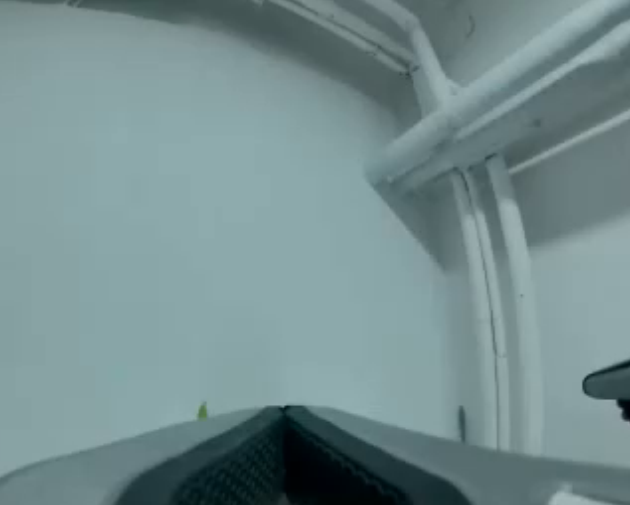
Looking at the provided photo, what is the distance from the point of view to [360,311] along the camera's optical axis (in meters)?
1.242

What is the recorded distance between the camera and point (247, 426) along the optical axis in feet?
0.288

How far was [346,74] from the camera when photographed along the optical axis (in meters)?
1.697

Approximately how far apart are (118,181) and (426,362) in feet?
4.981

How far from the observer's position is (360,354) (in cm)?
118.1

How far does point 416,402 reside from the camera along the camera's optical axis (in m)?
1.284

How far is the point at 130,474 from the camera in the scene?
5.4 centimetres

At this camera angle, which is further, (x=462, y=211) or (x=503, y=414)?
(x=462, y=211)

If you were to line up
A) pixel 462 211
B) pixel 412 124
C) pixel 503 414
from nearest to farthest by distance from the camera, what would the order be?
pixel 503 414 < pixel 462 211 < pixel 412 124

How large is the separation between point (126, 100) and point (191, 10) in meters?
0.721

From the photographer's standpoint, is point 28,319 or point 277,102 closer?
point 28,319

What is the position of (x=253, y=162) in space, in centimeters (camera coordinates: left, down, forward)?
(24.1, -36.2, 115.2)

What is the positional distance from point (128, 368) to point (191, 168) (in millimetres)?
705

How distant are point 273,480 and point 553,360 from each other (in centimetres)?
153.5

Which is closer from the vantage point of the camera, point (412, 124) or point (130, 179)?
point (130, 179)

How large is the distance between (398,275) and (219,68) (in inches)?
50.02

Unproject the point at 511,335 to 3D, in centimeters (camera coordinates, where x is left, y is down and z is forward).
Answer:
(-85.9, 34.7, 116.7)

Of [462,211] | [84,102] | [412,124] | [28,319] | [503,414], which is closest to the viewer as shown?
[28,319]

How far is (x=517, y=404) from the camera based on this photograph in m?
1.063

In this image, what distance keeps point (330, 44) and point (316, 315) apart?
167.8 cm

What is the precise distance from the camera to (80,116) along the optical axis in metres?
0.820

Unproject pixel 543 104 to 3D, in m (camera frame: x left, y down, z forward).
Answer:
(-0.887, -0.574, 0.964)

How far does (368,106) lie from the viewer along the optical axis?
5.611 feet
